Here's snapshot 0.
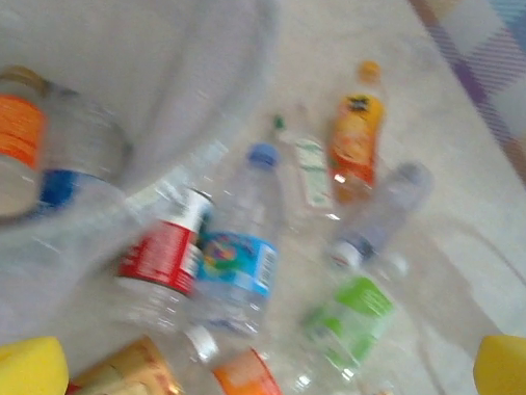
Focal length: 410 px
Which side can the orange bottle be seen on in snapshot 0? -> right
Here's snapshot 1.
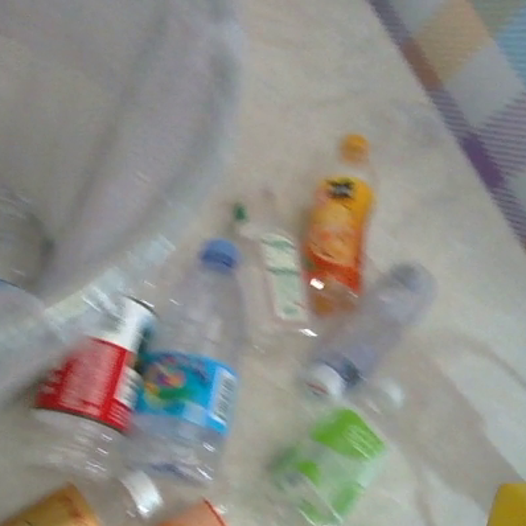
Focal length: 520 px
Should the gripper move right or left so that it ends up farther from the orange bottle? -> left
